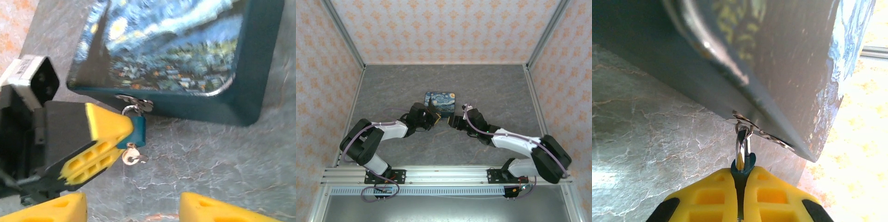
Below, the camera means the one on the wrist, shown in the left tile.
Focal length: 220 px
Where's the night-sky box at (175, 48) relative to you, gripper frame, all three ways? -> 2.9 cm right / 5.0 cm up / 8.8 cm forward
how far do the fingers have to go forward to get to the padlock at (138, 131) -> 9.1 cm
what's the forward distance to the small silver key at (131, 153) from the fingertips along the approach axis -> 8.2 cm
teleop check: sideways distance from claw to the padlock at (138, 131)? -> 0.5 cm right
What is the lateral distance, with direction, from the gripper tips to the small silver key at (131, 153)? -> 0.1 cm left
